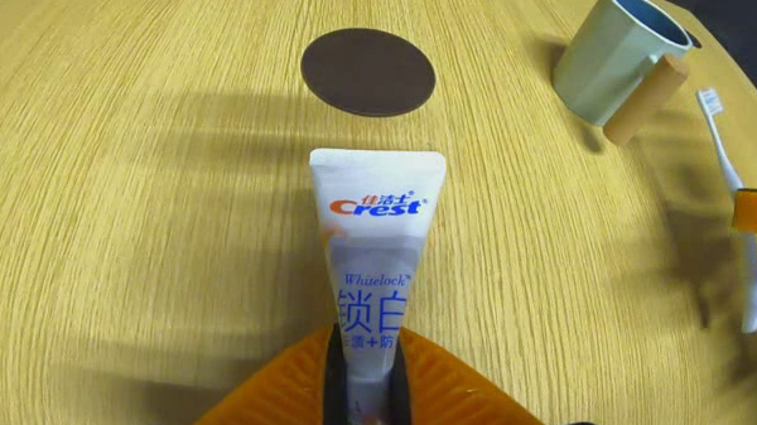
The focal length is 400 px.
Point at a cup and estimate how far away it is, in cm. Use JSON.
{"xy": [631, 34], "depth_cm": 22.4}
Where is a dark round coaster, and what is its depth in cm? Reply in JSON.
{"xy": [367, 69], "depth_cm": 28.9}
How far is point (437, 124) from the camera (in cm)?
26.8
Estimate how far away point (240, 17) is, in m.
0.308
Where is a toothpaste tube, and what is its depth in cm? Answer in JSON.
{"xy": [379, 204], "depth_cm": 13.7}
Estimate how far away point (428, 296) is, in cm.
19.9
